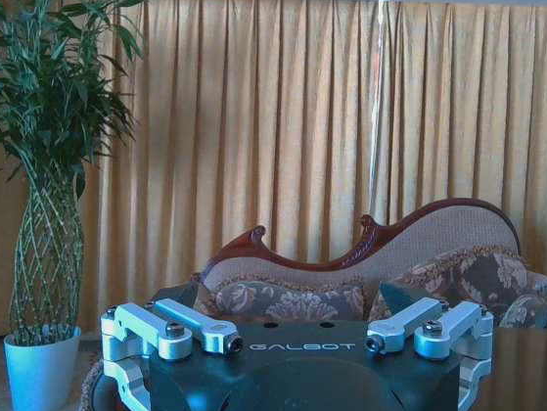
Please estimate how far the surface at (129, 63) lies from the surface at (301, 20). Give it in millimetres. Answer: 1163 mm
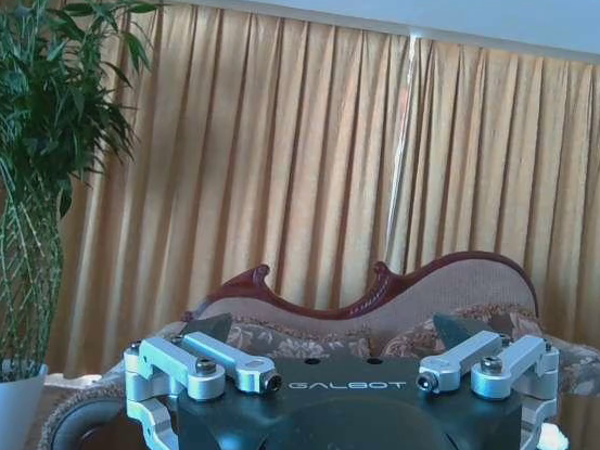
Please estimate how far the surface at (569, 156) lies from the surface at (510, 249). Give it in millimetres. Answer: 730 mm
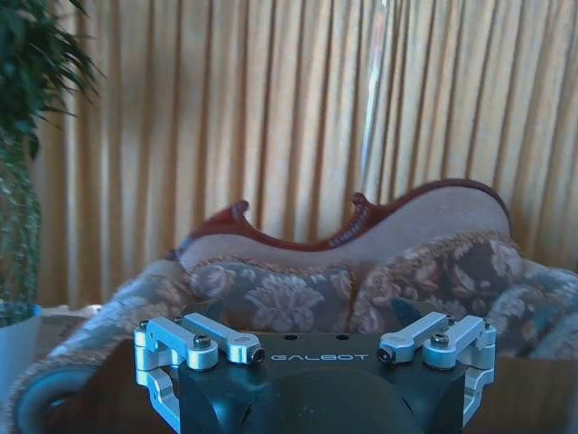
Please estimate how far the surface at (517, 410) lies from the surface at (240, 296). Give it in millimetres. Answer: 1097 mm
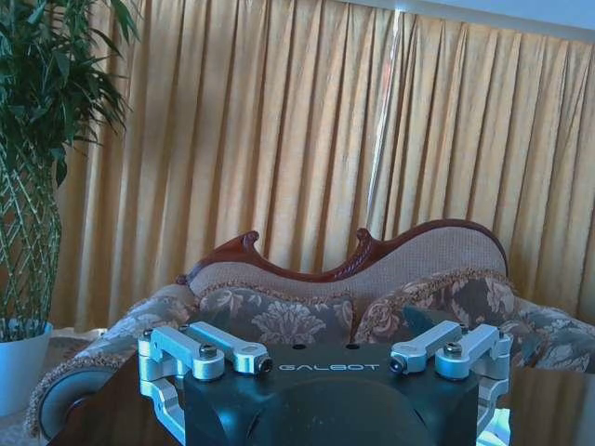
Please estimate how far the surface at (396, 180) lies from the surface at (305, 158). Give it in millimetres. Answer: 624 mm
